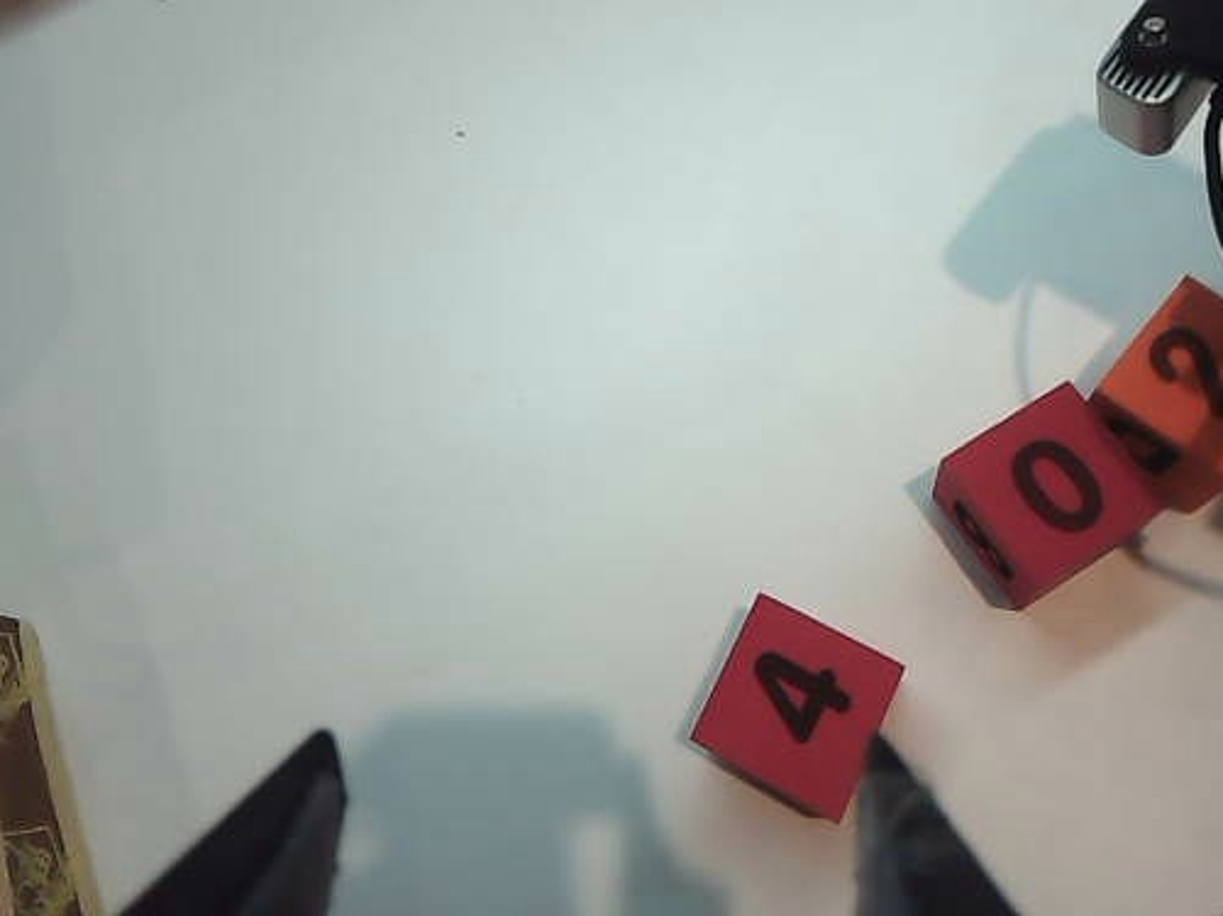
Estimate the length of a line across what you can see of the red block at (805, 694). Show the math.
Actual size ≈ 4.9 cm
Opposite edges: (762, 781), (836, 633)
Apparent size = √((836 − 762)² + (781 − 633)²) = 165 px
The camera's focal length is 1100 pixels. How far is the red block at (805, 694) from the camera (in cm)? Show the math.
Depth = focal length × actual size / apparent size = 1100 × 4.9 / 165 = 32.7 cm
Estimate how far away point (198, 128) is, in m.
0.518
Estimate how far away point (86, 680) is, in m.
0.428
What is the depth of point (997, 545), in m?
0.360
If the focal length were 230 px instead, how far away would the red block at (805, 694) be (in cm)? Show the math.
Depth = focal length × actual size / apparent size = 230 × 4.9 / 165 = 6.8 cm
